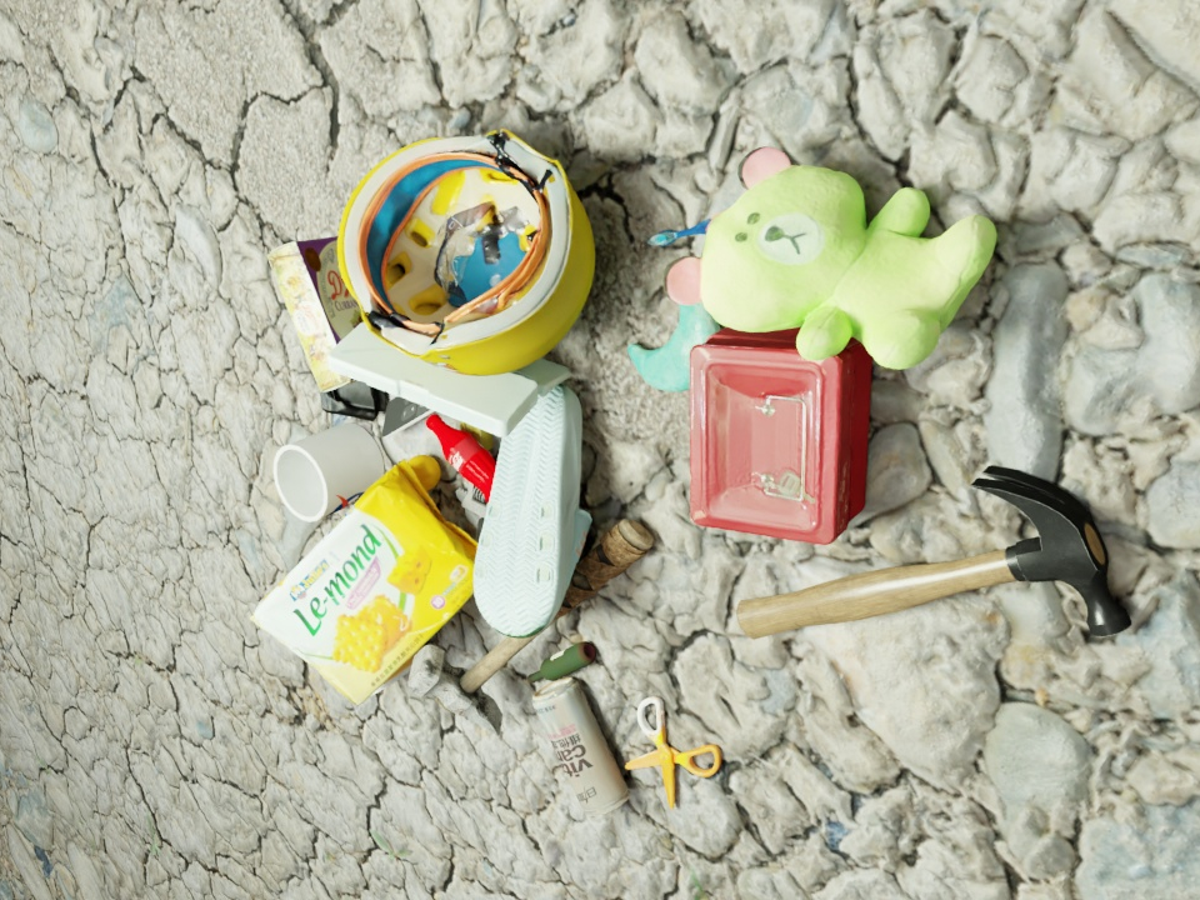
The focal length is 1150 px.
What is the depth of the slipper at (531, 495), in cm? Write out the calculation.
Edges: (566, 386), (510, 637)
Physical span across the line of sight ≈ 24.4 cm
Span in the image = sqrt((566 - 510)^2 + (637 - 386)^2) = 257 px
Distance from the camera = focal length * physical span / span in the image = 1150 * 24.4 / 257 = 109.2 cm
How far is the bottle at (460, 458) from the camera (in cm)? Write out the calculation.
Edges: (426, 419), (490, 492)
Physical span across the line of sight ≈ 9.9 cm
Span in the image = sqrt((490 - 426)^2 + (492 - 419)^2) = 97 px
Distance from the camera = focal length * physical span / span in the image = 1150 * 9.9 / 97 = 117.4 cm
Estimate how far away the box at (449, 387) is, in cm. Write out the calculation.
Edges: (330, 352), (544, 393)
Physical span across the line of sight ≈ 20.5 cm
Span in the image = sqrt((544 - 330)^2 + (393 - 352)^2) = 218 px
Distance from the camera = focal length * physical span / span in the image = 1150 * 20.5 / 218 = 108.1 cm
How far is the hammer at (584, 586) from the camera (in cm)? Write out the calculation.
Edges: (633, 518), (465, 718)
Physical span across the line of sight ≈ 26.2 cm
Span in the image = sqrt((633 - 465)^2 + (718 - 518)^2) = 261 px
Distance from the camera = focal length * physical span / span in the image = 1150 * 26.2 / 261 = 115.4 cm
